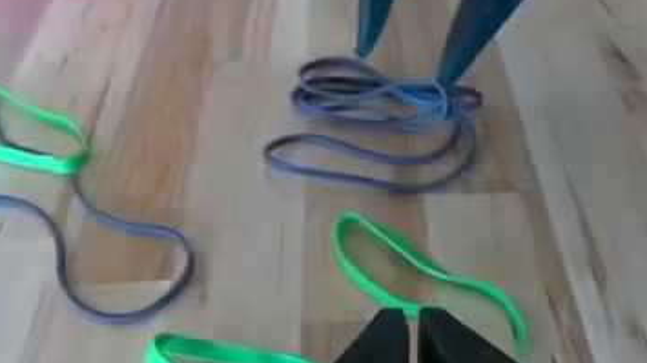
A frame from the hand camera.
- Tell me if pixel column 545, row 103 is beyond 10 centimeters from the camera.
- yes
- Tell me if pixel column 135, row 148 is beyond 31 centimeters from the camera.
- no
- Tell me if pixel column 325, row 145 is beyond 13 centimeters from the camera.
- yes
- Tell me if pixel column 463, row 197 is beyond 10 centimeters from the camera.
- yes
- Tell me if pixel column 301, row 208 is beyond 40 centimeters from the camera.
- no
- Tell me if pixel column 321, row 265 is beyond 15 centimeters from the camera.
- yes
